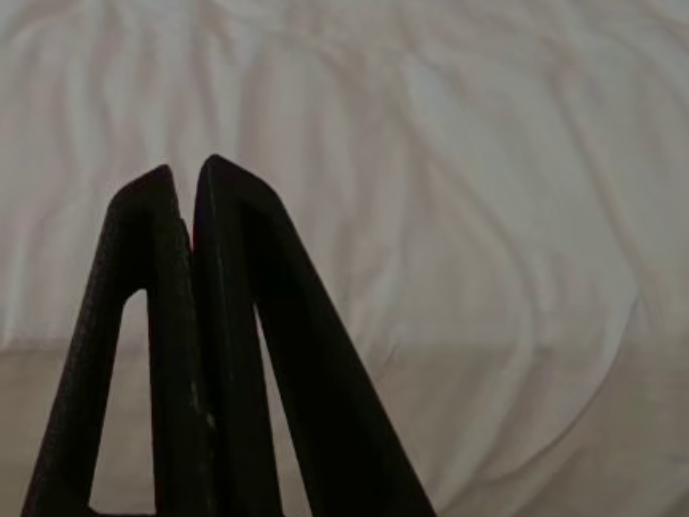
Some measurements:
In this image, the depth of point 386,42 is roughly 0.508 m.
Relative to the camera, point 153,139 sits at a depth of 0.423 m.
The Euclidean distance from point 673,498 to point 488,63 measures 0.206 m.
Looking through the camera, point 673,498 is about 0.471 m away.
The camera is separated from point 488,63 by 0.511 m.
